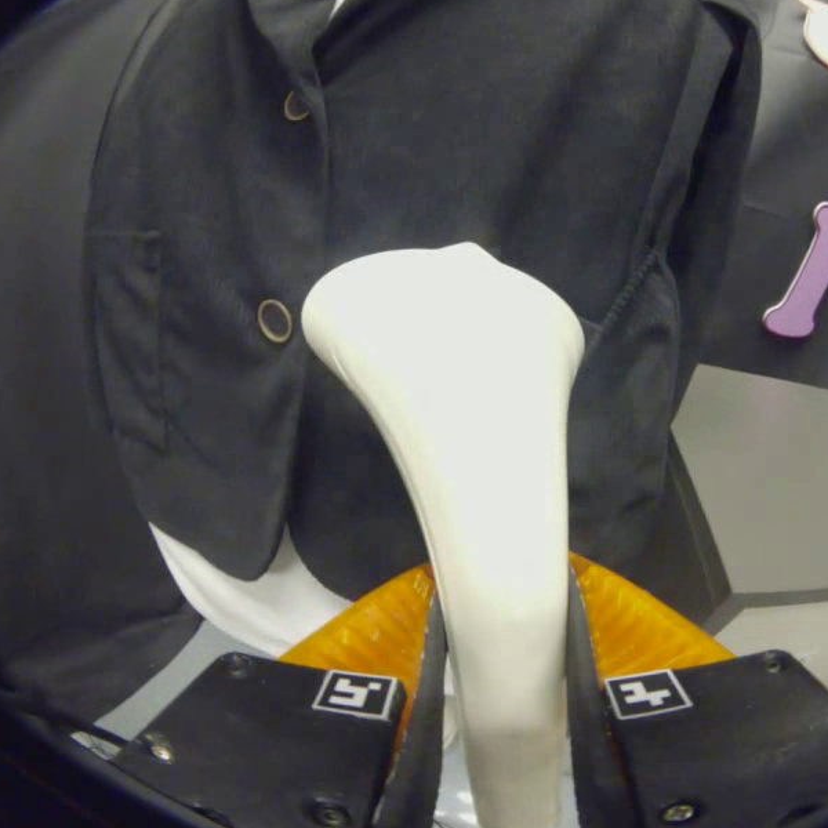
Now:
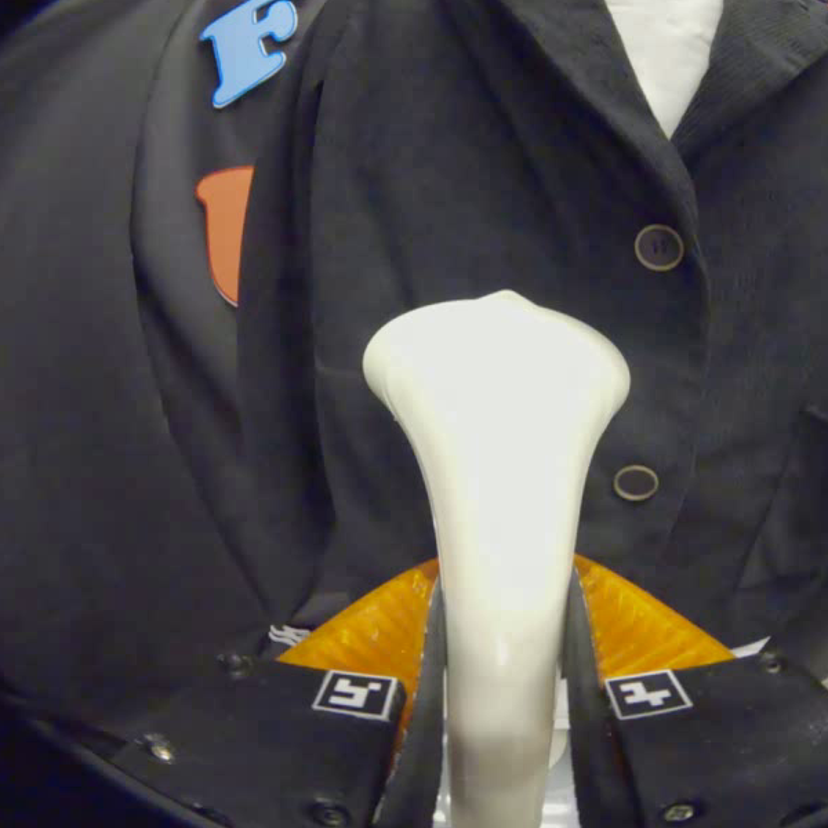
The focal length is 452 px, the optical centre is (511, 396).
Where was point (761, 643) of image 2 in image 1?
hidden
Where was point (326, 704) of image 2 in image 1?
on the gripper
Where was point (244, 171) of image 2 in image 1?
hidden
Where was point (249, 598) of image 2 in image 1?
hidden
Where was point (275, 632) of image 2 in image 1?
hidden
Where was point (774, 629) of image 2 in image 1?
hidden
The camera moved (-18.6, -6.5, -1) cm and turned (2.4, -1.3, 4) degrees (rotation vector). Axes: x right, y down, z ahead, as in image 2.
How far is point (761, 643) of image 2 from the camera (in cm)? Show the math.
Same point in image 1: hidden, so can't triangulate
Estimated depth ≈ 26.8 cm
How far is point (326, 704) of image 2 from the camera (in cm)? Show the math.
Same point in image 1: it moves with the camera, so can't triangulate
Estimated depth ≈ 5.5 cm
